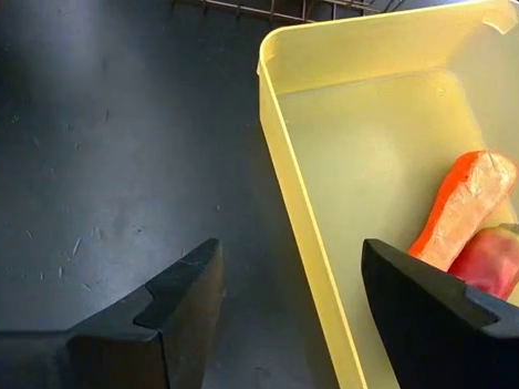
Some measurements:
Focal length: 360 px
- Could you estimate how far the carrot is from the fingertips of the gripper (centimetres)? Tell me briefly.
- The gap is 17.0 cm.
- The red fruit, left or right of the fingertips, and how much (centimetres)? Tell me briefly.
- Something like 13.1 cm right.
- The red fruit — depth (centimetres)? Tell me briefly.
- 22.2 cm, roughly.
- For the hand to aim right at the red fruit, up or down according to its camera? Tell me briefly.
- Camera frame says down.
